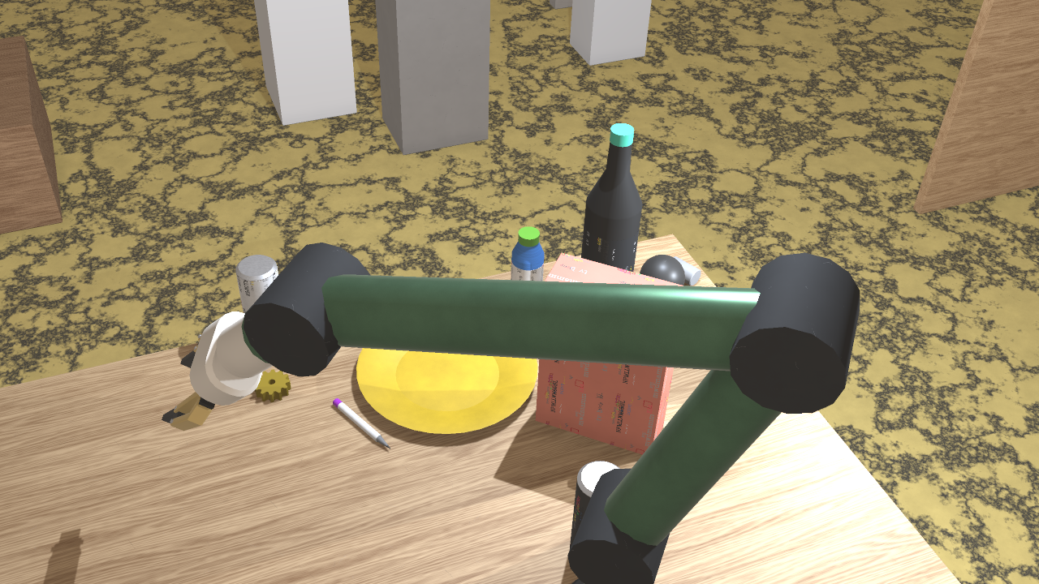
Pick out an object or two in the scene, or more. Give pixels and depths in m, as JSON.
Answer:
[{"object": "plate", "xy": [444, 388], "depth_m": 1.402}, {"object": "bottle", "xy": [614, 208], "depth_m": 1.391}]

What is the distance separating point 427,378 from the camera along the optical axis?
141.4 cm

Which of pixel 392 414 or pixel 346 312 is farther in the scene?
pixel 392 414

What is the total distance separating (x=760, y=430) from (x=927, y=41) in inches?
137.44

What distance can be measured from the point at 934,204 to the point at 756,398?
2.512m

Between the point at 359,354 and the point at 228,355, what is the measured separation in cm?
41.7

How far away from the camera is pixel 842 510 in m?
1.273

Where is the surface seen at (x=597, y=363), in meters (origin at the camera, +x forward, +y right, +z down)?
(1.261, 0.094, 0.086)

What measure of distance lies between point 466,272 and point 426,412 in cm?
145.3

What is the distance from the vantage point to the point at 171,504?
1.248 meters

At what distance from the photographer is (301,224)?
2.940 meters

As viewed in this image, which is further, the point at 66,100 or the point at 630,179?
the point at 66,100

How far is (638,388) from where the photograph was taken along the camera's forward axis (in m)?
1.261

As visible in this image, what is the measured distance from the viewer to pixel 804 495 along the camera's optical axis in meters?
1.289

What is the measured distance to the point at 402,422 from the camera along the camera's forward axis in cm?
133.5

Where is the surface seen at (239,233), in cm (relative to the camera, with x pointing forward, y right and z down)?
(290.1, -77.0, -16.2)

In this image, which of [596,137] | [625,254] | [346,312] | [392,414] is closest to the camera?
[346,312]

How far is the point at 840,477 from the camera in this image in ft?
4.306
